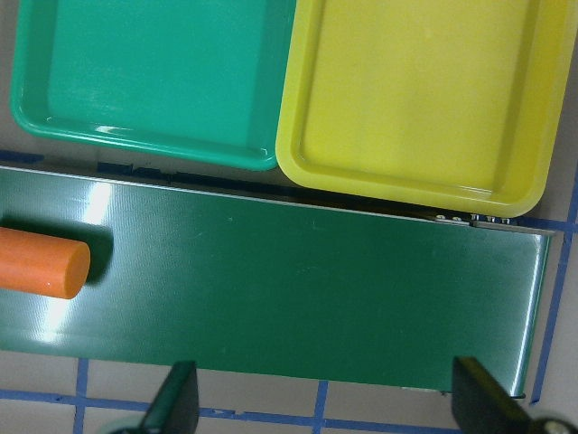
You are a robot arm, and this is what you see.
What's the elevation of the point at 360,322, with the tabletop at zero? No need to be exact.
0.07 m
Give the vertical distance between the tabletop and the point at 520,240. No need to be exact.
0.07 m
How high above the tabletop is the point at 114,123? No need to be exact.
0.00 m
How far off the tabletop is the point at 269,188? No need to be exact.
0.00 m
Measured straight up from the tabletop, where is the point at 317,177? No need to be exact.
0.03 m
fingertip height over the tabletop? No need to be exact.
0.26 m
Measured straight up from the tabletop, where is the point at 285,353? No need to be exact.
0.07 m
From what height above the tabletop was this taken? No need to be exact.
0.41 m
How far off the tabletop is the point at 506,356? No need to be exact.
0.07 m
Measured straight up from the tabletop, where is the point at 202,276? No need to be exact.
0.07 m
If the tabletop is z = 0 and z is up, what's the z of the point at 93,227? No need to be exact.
0.06 m
